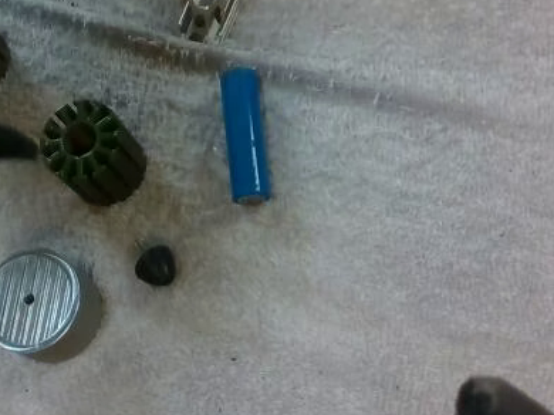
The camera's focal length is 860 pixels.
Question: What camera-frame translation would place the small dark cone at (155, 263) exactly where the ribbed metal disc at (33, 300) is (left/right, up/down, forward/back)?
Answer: left by 0.056 metres, down by 0.016 metres, back by 0.004 metres

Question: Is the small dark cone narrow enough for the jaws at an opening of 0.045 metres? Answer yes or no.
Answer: yes

